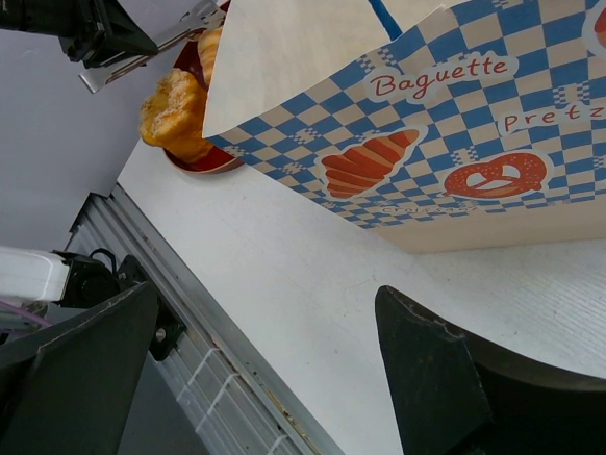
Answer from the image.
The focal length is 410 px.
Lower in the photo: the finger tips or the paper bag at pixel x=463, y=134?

The finger tips

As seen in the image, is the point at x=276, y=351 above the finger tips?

No

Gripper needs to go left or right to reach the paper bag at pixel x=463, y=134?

right

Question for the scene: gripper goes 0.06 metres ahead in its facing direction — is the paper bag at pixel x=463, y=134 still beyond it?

Yes

